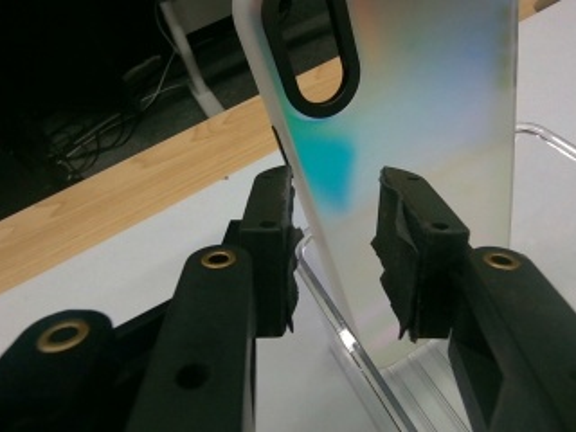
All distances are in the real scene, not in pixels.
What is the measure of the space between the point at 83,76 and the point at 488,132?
165.4cm

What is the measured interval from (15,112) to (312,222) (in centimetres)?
169.3

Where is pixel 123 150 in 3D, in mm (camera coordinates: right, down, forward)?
(-627, -252, 1530)

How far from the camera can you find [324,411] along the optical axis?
157 mm

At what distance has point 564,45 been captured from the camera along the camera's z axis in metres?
0.278

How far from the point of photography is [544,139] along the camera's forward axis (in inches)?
8.83

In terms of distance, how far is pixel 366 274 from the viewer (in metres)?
0.132

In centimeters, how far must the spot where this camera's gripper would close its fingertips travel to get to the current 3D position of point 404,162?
2.8

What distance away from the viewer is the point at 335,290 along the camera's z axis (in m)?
0.134

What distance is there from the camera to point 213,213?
24.3cm

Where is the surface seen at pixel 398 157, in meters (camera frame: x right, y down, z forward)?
(0.033, -0.017, 0.113)

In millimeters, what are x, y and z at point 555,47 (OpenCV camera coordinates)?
(200, -126, 279)

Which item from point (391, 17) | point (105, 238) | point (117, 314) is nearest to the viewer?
point (391, 17)

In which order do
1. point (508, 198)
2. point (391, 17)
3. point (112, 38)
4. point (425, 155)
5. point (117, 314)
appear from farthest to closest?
point (112, 38) > point (117, 314) > point (508, 198) > point (425, 155) > point (391, 17)

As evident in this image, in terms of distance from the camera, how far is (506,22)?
104 millimetres

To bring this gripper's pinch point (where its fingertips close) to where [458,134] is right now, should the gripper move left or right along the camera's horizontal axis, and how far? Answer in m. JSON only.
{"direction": "right", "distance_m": 0.041}

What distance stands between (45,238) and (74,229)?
0.021 m

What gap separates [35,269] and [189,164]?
0.126m

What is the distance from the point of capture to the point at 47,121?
5.548 feet

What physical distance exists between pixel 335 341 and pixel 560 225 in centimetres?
12.6

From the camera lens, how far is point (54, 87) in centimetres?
149.6

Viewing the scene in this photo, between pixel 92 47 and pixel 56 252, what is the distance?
138.0 cm

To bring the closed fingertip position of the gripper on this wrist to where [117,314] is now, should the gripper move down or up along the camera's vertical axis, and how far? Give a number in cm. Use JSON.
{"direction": "down", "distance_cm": 5.6}

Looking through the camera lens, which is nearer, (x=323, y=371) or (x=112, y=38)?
(x=323, y=371)

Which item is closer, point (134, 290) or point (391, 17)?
point (391, 17)

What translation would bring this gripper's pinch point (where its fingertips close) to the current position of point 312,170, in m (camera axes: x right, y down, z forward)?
(-0.004, -0.008, -0.005)

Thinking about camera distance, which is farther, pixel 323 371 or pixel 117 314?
pixel 117 314
